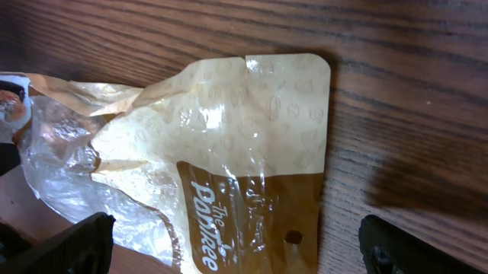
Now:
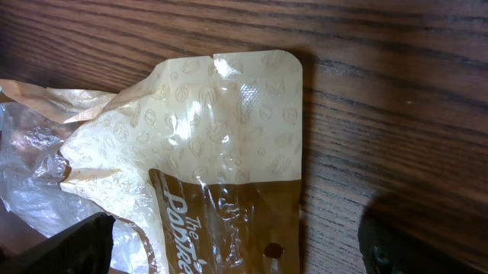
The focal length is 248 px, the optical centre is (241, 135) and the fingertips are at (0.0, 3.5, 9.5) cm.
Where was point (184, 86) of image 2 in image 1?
[217, 85]
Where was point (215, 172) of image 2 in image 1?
[244, 165]
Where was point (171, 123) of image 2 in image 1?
[204, 120]
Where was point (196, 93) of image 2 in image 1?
[228, 92]
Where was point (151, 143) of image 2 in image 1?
[183, 138]
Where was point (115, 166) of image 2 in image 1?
[143, 158]
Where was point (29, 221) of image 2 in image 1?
[58, 207]
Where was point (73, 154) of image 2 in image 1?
[104, 146]
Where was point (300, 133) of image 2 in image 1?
[325, 130]
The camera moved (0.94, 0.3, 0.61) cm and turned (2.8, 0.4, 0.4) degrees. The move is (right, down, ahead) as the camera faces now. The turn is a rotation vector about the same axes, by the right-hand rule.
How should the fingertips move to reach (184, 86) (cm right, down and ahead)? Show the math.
Same point in image 1: (217, 85)
Lens distortion: small
Corrected for the turn = (217, 85) rotated by (-2.8, -0.4, -0.4) degrees = (215, 98)
Disparity in x = 215 - 184 = 31 px
Pixels from centre = 215 - 241 = -26 px
Depth = (focal length * move right - pixels from centre * move ahead) / disparity = (248 * 0.94 - (-26) * 0.61) / 31 = (233.12 - (-15.86)) / 31 = 248.98 / 31 = 8.0 cm
Right of the camera = (x - centre x) * depth / focal length = (184 - 241) * 8.0 / 248 = -1.8 cm
Down from the camera = (y - centre y) * depth / focal length = (86 - 135) * 8.0 / 248 = -1.6 cm
Offset = (right, down, depth) - fingertips = (-1.8, -1.6, 8.0) - (0.0, 3.5, 9.5) = (-1.8, -5.1, -1.5) cm
Between the fingers? no
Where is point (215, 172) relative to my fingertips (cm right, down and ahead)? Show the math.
Same point in image 1: (244, 165)
Lens distortion: small
Corrected for the turn = (244, 165) rotated by (-2.8, -0.4, -0.4) degrees = (243, 177)
Disparity in x = 243 - 215 = 28 px
Pixels from centre = 243 - 241 = 2 px
Depth = (focal length * move right - pixels from centre * move ahead) / disparity = (248 * 0.94 - 2 * 0.61) / 28 = (233.12 - 1.22) / 28 = 231.9 / 28 = 8.3 cm
Right of the camera = (x - centre x) * depth / focal length = (215 - 241) * 8.3 / 248 = -0.9 cm
Down from the camera = (y - centre y) * depth / focal length = (172 - 135) * 8.3 / 248 = 1.2 cm
Offset = (right, down, depth) - fingertips = (-0.9, 1.2, 8.3) - (0.0, 3.5, 9.5) = (-0.9, -2.3, -1.2) cm
Between the fingers? no
